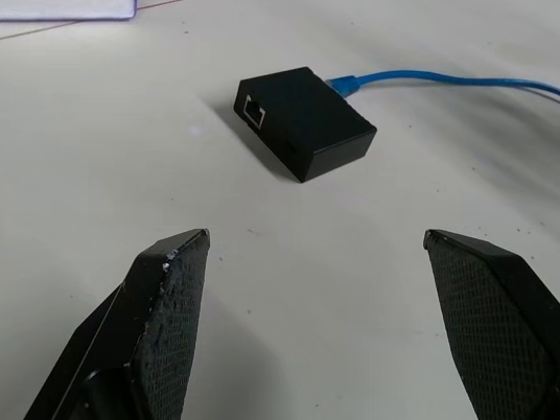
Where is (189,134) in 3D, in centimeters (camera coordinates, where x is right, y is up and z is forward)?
(-4.2, 3.5, 19.0)

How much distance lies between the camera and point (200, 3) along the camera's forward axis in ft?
0.890

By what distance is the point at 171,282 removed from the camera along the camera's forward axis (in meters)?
0.073

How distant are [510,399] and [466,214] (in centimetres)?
15.1

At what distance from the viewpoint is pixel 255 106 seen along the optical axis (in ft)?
0.645

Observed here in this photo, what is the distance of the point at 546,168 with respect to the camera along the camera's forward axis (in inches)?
9.91

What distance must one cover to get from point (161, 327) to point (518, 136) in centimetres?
27.4

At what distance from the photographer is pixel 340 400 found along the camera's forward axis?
122 mm

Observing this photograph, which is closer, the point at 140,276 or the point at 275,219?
the point at 140,276

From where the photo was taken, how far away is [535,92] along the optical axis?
1.037 feet

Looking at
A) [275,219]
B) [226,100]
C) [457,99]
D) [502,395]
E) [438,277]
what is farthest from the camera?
[457,99]

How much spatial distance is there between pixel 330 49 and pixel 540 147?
152 mm

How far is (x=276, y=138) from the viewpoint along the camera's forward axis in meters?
0.193

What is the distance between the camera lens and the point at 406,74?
0.267 m

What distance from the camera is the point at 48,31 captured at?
0.212m

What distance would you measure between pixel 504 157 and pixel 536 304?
0.209 m

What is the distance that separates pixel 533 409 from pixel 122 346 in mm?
62

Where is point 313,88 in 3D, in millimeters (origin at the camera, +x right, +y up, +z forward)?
(17, 62, 210)

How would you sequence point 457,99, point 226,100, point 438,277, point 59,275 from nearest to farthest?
point 438,277
point 59,275
point 226,100
point 457,99

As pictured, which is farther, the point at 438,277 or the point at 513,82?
the point at 513,82

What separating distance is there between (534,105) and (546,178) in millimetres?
85

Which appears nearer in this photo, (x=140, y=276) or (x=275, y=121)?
(x=140, y=276)

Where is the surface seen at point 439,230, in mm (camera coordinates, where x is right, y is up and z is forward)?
(38, -5, 99)
